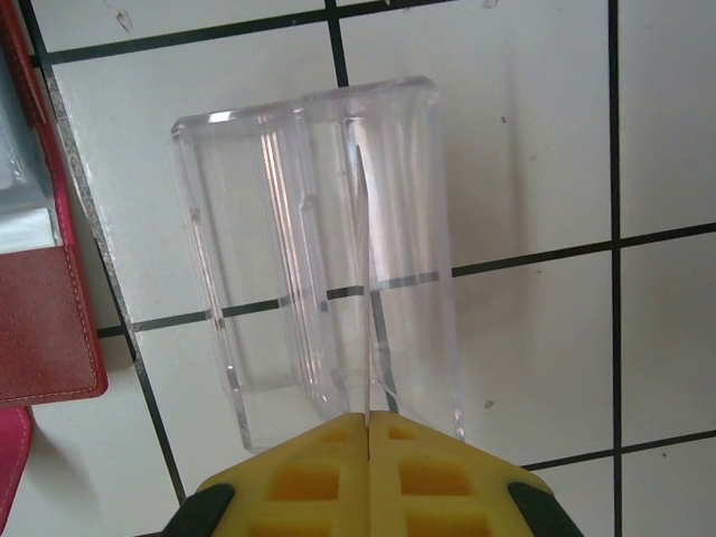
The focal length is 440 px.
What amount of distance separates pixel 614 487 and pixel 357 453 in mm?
199

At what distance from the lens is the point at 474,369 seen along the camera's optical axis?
0.620 feet

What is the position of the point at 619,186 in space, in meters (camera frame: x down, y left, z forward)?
(-0.034, -0.103, 0.173)

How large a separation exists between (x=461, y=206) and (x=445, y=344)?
0.187 feet

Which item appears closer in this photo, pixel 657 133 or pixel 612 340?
pixel 657 133

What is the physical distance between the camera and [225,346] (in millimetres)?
178

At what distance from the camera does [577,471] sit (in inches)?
8.10

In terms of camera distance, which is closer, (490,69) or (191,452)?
(490,69)

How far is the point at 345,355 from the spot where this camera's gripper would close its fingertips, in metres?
0.089

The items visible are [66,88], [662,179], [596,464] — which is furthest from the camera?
[596,464]

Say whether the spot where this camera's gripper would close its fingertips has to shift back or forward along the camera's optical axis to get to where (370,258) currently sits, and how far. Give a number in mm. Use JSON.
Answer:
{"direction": "forward", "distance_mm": 79}

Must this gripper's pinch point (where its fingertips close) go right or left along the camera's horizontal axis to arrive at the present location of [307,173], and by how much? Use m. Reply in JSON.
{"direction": "left", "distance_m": 0.021}

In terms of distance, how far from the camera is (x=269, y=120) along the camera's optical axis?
6.23 inches

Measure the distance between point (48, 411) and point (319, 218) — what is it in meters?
0.139

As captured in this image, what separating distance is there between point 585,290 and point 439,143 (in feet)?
0.287

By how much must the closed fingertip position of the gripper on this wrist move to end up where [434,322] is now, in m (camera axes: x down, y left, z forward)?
(-0.014, -0.029, 0.088)

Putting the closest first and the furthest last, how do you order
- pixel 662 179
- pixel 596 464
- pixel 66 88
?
pixel 66 88, pixel 662 179, pixel 596 464

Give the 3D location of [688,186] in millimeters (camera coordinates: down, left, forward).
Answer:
(-35, -132, 175)

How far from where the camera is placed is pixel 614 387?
0.196 m

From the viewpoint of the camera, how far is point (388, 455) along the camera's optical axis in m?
0.071

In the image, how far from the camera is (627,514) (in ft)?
0.703

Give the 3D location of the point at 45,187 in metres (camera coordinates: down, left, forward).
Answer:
(-0.030, 0.110, 0.155)

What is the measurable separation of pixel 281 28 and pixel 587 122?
0.118 metres

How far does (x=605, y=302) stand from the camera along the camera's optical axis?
0.607 ft

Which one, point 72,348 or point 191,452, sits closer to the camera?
point 72,348

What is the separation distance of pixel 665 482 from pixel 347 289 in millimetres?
183

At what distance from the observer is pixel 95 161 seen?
0.520 ft
